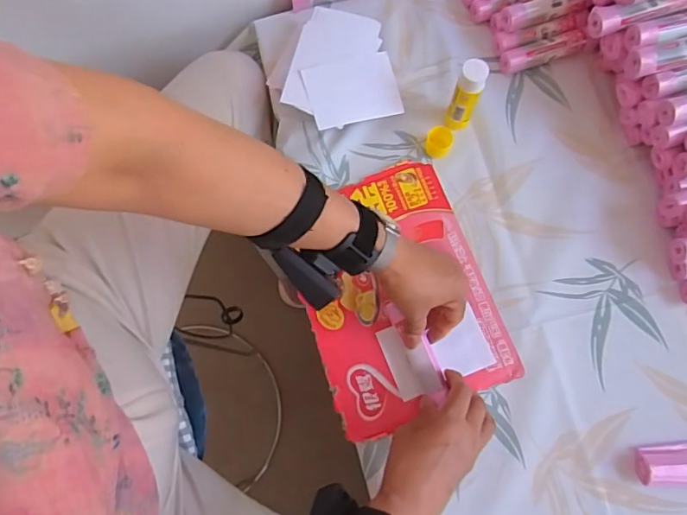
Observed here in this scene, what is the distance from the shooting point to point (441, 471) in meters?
0.44

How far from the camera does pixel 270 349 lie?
3.336 ft

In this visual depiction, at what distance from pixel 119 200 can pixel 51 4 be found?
1.209 ft

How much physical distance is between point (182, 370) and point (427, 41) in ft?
1.68

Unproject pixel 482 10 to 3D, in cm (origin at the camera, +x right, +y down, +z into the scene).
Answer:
(17.6, -31.2, 64.9)

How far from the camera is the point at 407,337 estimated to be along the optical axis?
0.53 meters

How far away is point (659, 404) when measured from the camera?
0.55 meters

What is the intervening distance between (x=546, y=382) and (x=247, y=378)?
24.81 inches

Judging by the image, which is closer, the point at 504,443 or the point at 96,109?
the point at 96,109

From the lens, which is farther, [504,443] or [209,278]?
[209,278]

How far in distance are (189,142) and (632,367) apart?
514 millimetres

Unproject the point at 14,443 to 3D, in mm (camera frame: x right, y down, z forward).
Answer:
(-149, 84, 232)

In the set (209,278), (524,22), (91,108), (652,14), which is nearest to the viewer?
(91,108)

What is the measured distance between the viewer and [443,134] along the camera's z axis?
1.976 feet

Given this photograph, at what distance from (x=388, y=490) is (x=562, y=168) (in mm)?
421

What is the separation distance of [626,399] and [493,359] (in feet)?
0.49

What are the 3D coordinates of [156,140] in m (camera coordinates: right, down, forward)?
(-0.113, -0.071, 0.310)

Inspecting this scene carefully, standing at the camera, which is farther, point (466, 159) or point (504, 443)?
point (466, 159)

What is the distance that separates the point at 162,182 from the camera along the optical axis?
326mm

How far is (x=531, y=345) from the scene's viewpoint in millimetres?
565

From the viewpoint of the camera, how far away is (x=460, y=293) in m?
0.50

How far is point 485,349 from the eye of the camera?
0.56m

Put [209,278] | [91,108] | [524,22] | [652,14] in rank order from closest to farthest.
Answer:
[91,108], [652,14], [524,22], [209,278]
